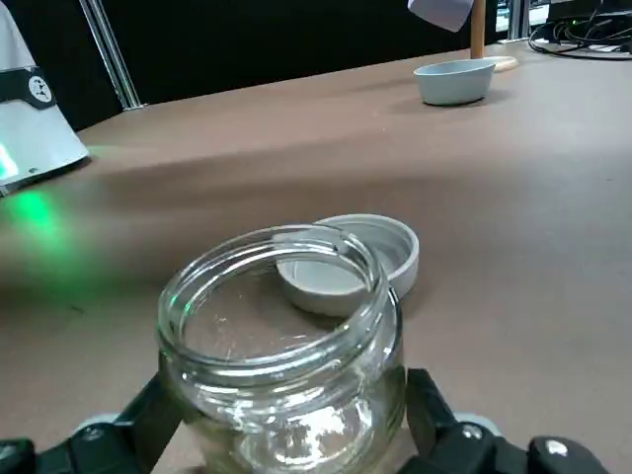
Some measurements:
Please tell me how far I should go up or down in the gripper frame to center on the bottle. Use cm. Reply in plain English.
Shift 2.3 centimeters up to line up.
